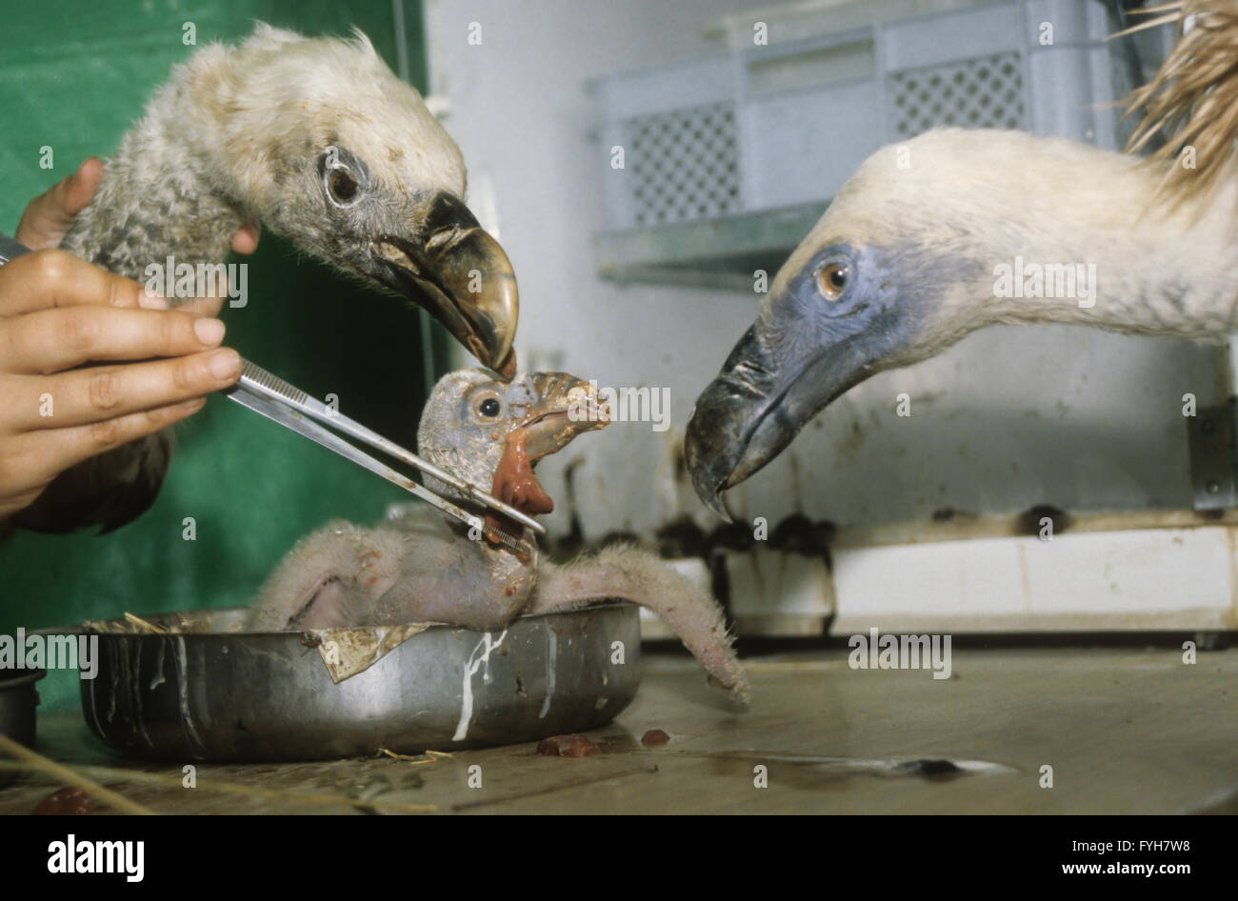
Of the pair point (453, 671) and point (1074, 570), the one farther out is point (1074, 570).
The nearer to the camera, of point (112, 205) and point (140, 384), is point (140, 384).
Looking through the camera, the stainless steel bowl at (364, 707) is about 71.5 cm away.
